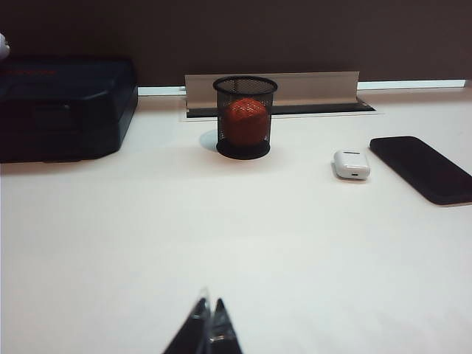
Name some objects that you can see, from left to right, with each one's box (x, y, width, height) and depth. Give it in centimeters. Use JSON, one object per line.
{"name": "black tool case", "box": [0, 58, 137, 105], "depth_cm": 44.0}
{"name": "black mesh cup", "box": [213, 76, 64, 83], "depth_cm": 46.2}
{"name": "red ball", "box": [222, 97, 48, 49], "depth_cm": 46.8}
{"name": "black smartphone", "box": [369, 136, 103, 69], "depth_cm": 43.1}

